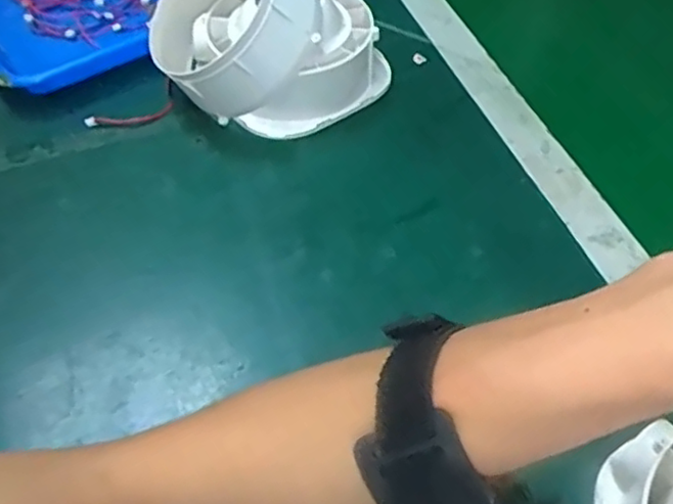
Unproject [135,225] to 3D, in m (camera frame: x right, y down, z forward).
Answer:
(-0.133, -0.018, 0.461)

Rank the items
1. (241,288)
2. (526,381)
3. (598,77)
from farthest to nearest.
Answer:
(598,77) → (241,288) → (526,381)

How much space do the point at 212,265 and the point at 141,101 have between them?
0.169 meters

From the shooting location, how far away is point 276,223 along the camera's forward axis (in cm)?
46.5

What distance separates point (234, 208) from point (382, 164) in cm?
11.1

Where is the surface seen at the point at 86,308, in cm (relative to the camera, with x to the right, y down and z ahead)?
(-15.1, 3.3, 42.4)

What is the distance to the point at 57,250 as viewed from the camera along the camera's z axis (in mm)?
447

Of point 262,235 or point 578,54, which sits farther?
point 578,54

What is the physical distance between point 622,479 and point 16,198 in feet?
1.367

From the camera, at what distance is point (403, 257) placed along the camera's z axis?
443mm

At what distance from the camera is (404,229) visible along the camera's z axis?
0.458 meters

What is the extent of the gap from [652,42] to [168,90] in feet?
2.388

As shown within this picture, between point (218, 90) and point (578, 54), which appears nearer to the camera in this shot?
point (218, 90)

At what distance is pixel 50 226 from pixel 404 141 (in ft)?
0.832

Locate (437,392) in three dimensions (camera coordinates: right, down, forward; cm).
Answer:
(3.4, 4.6, 22.4)

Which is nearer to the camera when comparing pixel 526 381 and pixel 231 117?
pixel 526 381

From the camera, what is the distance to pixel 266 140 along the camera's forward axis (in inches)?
20.24

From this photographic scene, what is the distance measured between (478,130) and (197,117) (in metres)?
0.216

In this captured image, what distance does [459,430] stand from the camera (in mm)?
219

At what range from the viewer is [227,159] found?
506 mm

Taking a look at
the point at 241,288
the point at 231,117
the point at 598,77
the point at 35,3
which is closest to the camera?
the point at 241,288

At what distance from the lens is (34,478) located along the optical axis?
0.253m

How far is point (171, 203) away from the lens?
47.4 centimetres
